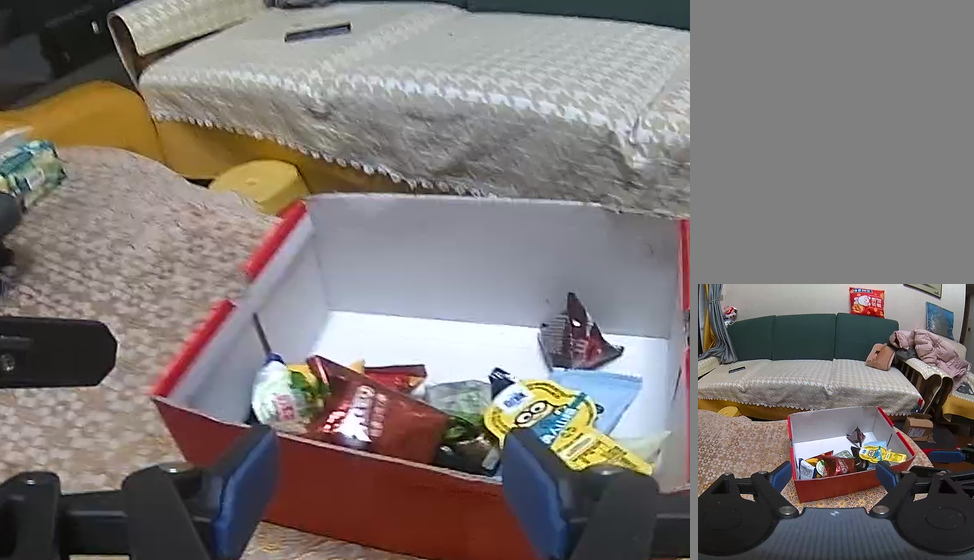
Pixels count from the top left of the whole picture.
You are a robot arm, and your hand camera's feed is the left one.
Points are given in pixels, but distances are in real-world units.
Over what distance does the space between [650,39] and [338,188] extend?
0.734m

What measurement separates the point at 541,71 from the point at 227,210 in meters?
0.625

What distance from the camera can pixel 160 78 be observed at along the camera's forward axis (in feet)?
5.126

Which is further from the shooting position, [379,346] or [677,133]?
[677,133]

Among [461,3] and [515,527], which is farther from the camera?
[461,3]

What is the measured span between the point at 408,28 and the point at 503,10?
277 mm

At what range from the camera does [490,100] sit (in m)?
1.009

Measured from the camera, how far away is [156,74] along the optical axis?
5.203 feet

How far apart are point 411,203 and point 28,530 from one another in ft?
1.294

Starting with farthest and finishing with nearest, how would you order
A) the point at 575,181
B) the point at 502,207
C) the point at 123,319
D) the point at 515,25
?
the point at 515,25 → the point at 575,181 → the point at 123,319 → the point at 502,207

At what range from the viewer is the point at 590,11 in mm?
1353

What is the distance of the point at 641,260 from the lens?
400mm

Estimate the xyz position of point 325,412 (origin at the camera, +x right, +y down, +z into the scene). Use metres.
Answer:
(-0.011, 0.072, 0.347)

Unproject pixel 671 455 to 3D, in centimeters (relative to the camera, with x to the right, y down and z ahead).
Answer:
(16.3, 8.9, 28.8)

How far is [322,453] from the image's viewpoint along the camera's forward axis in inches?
11.43

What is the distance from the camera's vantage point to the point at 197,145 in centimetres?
159.1

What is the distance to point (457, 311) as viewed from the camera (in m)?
0.487
